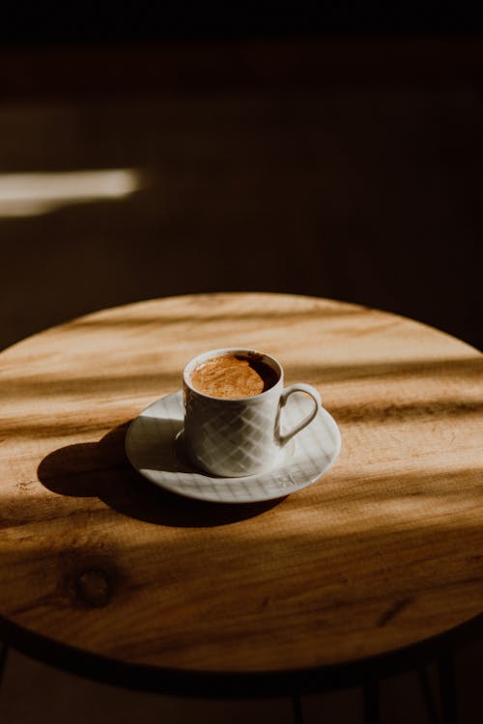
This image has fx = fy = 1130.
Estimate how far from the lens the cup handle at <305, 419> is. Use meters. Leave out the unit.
0.628

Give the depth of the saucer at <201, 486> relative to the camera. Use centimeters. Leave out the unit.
61.2

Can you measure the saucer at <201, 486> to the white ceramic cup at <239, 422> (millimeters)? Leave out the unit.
40

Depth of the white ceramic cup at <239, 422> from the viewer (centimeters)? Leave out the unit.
60.9

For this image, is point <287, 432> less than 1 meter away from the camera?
Yes

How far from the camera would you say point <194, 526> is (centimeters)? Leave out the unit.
59.5

